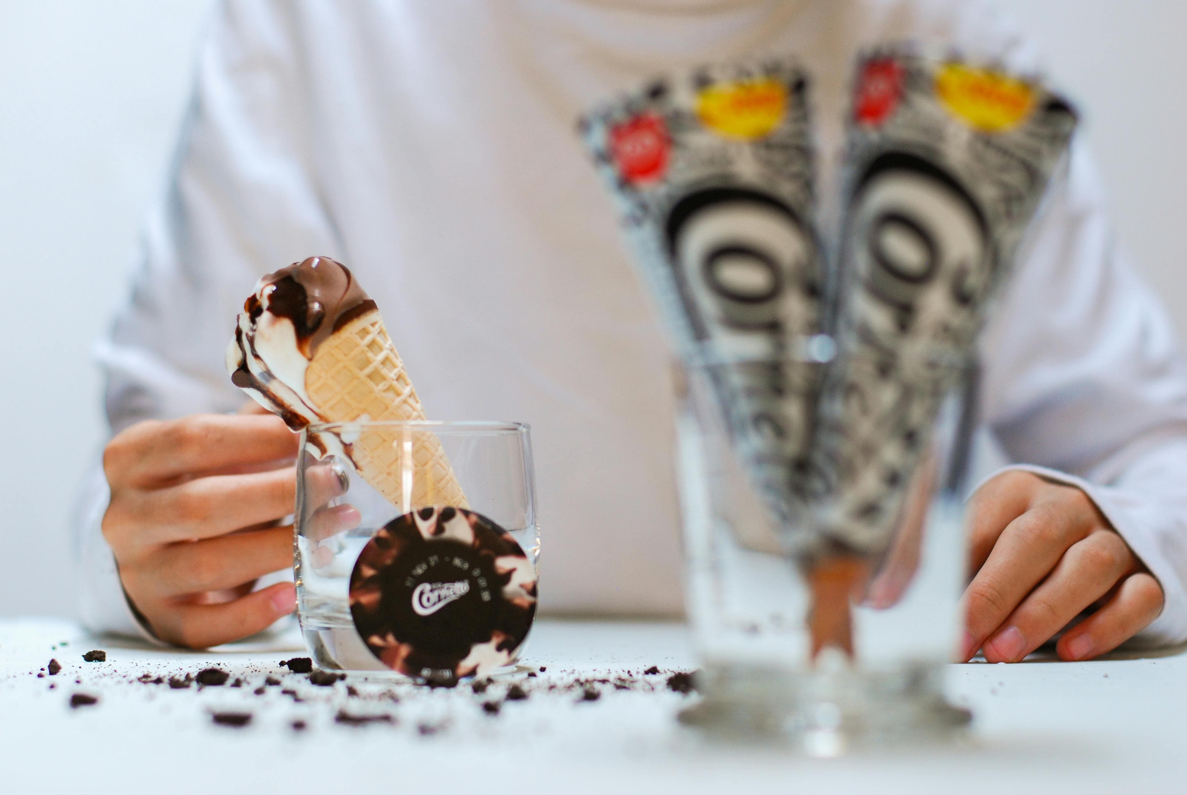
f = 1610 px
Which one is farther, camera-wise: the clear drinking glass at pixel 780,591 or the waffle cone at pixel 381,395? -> the waffle cone
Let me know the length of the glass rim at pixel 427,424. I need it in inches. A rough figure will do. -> around 3 in
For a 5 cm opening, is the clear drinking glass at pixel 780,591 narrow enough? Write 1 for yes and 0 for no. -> 0
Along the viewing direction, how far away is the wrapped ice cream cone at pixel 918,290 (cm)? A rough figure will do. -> around 42 cm
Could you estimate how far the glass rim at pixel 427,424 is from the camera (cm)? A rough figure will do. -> around 54 cm
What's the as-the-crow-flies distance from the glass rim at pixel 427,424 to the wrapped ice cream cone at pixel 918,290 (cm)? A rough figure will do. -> around 19 cm
